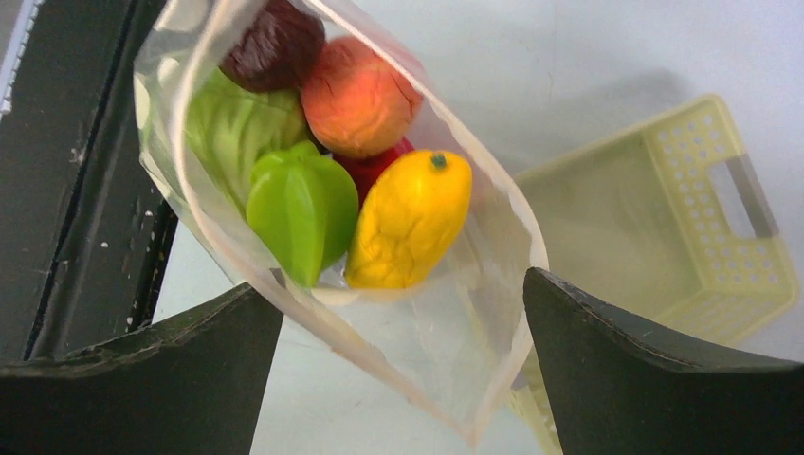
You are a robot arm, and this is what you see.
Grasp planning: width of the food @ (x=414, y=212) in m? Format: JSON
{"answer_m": 0.046}
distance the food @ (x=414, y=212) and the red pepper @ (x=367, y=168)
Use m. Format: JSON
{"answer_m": 0.054}
